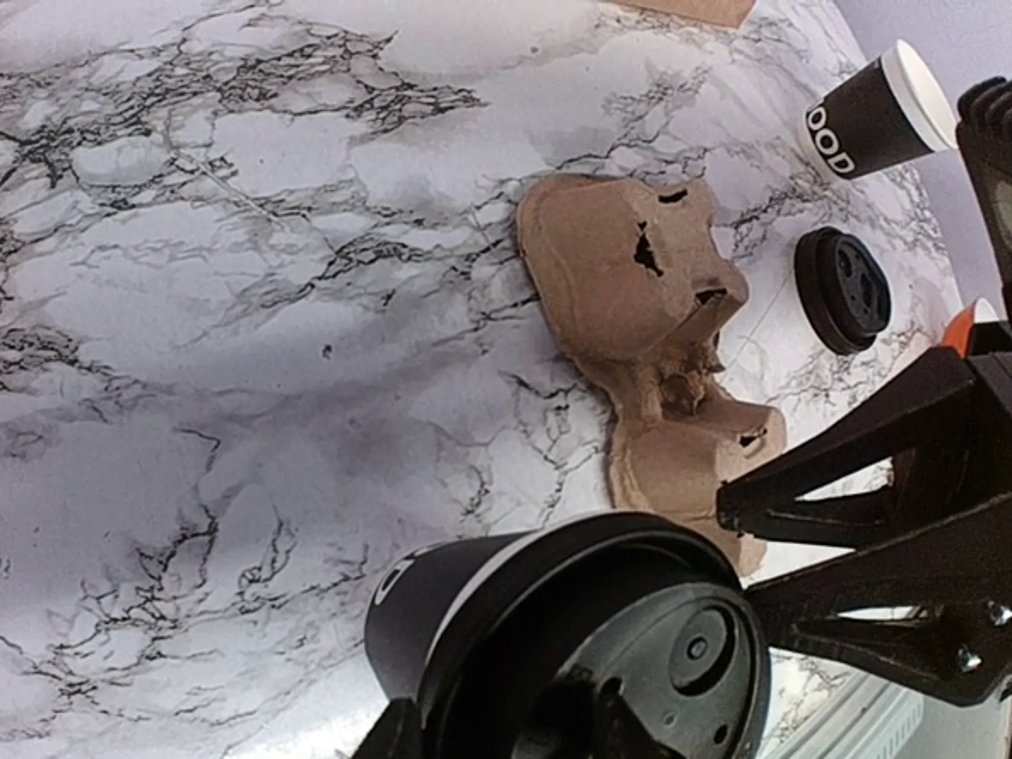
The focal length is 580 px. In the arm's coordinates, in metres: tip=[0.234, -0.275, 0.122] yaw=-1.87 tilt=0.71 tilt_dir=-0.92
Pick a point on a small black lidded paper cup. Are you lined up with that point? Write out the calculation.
Small black lidded paper cup: at (629, 624)
Spot straight below the gripper: (506, 721)
Gap right in the picture: about 0.018 m
Gap up in the picture: about 0.018 m
Picture right, in the arm's axes = (cos(yaw), sin(yaw)) = (cos(-1.87), sin(-1.87)) = (-0.295, -0.956)
Picture up, in the arm's axes = (-sin(yaw), cos(yaw)) = (0.956, -0.295)
Move = gap right * picture right + gap up * picture up = 0.018 * (-0.295, -0.956) + 0.018 * (0.956, -0.295) = (0.012, -0.023) m
Target = tip + move = (0.234, -0.275) + (0.012, -0.023) = (0.246, -0.298) m
Length of the move = sqrt(0.012^2 + (-0.023)^2) = 0.026 m
Lined up (within 0.02 m)? 0.026 >= 0.02, so no
